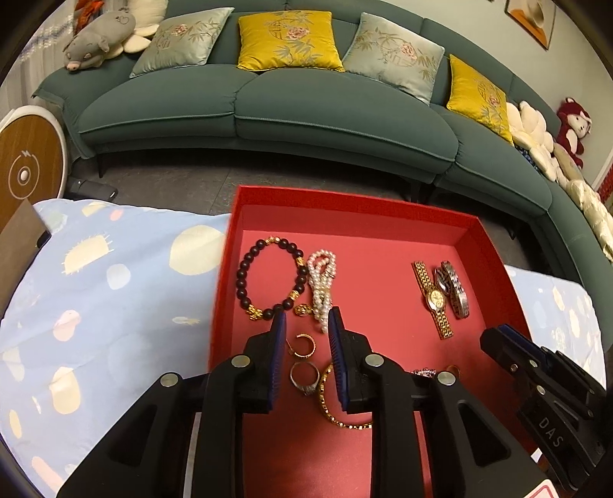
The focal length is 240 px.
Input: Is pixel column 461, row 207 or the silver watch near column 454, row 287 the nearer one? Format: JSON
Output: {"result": "silver watch near column 454, row 287"}
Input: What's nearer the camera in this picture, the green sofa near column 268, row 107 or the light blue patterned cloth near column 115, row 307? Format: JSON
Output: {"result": "light blue patterned cloth"}
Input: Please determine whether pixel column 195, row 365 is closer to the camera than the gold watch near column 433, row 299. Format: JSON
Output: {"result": true}
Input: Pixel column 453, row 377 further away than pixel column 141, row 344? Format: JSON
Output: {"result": false}
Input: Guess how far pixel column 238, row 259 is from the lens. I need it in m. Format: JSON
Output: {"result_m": 0.178}
